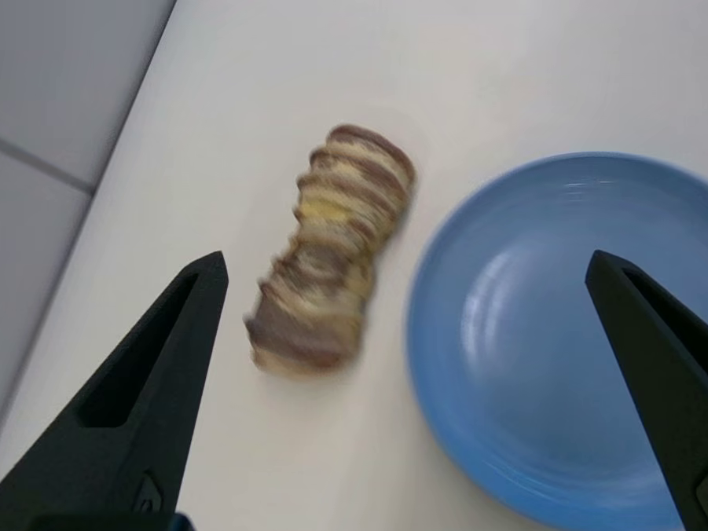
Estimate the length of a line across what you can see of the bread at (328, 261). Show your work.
Real size ≈ 15.3 cm
Endpoints: (287, 376), (376, 133)
Size in pixels = √((376 − 287)² + (376 − 133)²) = 259 px
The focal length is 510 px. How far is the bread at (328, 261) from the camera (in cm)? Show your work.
Depth = focal length × real size / size in pixels = 510 × 15.3 / 259 = 30.1 cm
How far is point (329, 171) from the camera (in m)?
0.29
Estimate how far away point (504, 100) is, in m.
0.33
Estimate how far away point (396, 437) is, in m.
0.30
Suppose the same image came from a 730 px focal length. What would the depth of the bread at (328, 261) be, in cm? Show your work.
Depth = focal length × real size / size in pixels = 730 × 15.3 / 259 = 43.1 cm
